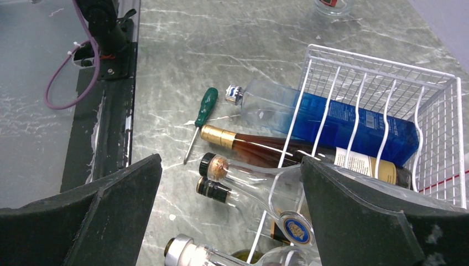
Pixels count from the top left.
### From the wine bottle at 259,149, is the gripper toward the right or left edge of the image?
left

### Is the racked blue bottle at 267,100 located left or right of the gripper in the camera view?
right

### Using the wine bottle at 259,149 as the origin, is the racked blue bottle at 267,100 up or down along the image's vertical axis?
up

